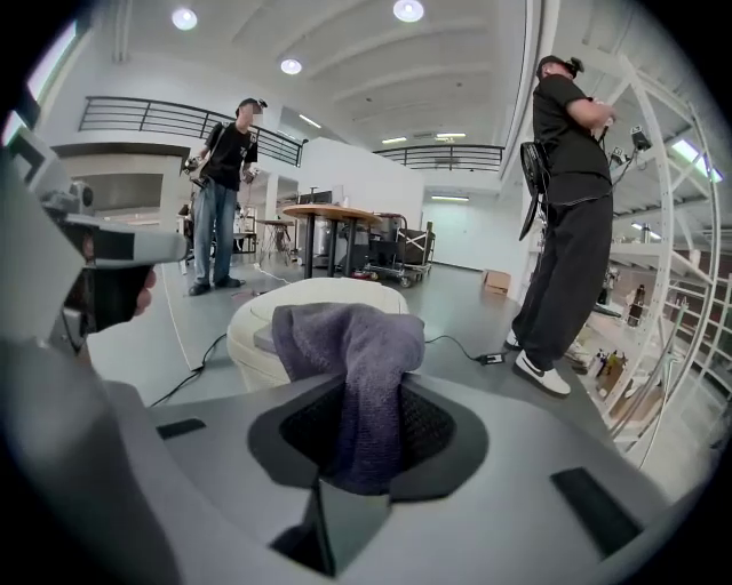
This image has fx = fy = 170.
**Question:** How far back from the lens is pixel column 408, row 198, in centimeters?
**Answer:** Estimated at 323.1 cm.

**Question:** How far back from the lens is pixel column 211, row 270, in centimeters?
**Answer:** Estimated at 199.5 cm.

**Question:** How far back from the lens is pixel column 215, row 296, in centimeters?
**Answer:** Estimated at 114.4 cm.

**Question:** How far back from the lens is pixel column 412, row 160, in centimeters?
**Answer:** Estimated at 454.6 cm.

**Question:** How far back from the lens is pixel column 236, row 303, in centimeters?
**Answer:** Estimated at 108.6 cm.

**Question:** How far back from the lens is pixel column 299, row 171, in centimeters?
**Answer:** Estimated at 468.1 cm.

